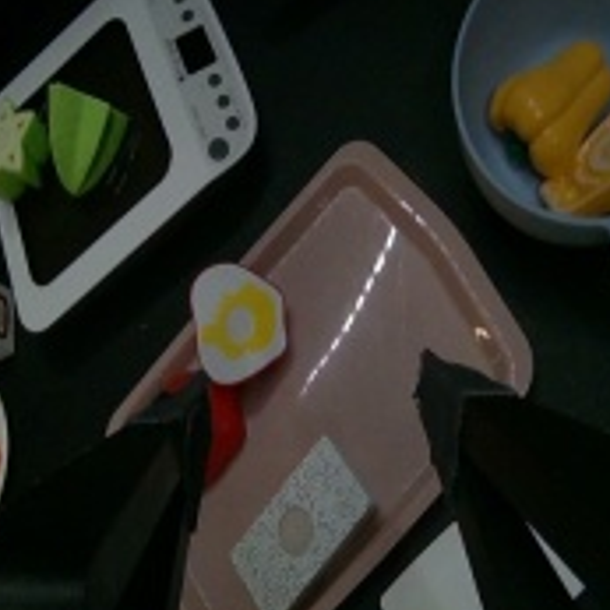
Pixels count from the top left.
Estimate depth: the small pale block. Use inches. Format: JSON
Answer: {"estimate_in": 10.6}
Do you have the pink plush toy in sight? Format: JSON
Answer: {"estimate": false}
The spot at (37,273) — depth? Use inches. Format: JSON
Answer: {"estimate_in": 13.6}
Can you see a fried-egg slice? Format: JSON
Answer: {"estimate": true}
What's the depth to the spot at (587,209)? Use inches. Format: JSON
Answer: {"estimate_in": 10.2}
